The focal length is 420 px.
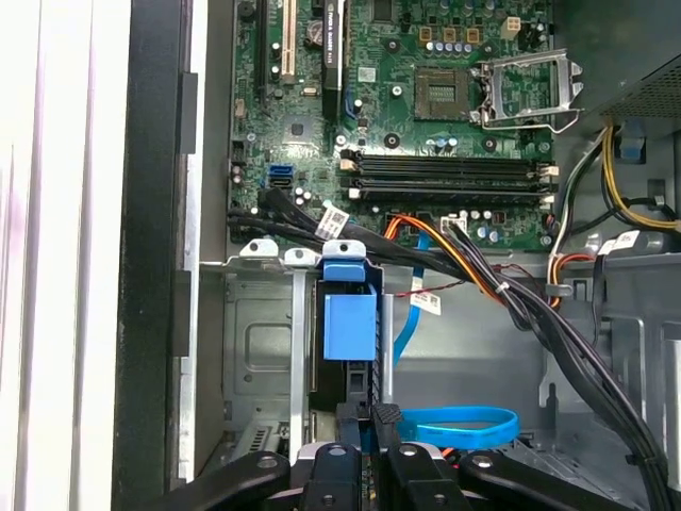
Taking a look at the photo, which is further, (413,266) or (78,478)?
(78,478)

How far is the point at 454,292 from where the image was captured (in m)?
0.332

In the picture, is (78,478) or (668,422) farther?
(78,478)

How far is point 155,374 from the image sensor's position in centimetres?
14.9

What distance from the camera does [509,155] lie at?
321 millimetres

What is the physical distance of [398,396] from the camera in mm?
326

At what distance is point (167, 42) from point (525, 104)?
0.270 metres

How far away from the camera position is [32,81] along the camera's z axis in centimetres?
32.8

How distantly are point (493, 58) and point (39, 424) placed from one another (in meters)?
0.443

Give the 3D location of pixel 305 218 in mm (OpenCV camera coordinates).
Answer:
(-19, -25, 250)

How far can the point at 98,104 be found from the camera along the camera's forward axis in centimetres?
32.9

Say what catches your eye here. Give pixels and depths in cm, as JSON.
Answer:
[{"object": "green motherboard", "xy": [426, 118], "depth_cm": 31.9}]

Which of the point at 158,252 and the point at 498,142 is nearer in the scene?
the point at 158,252

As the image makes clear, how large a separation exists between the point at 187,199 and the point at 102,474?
26.7 cm

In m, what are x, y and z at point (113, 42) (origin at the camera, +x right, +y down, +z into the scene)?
(-0.180, -0.175, 0.332)

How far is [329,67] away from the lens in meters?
0.249

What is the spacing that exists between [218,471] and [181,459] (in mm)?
60

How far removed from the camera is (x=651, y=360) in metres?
0.223
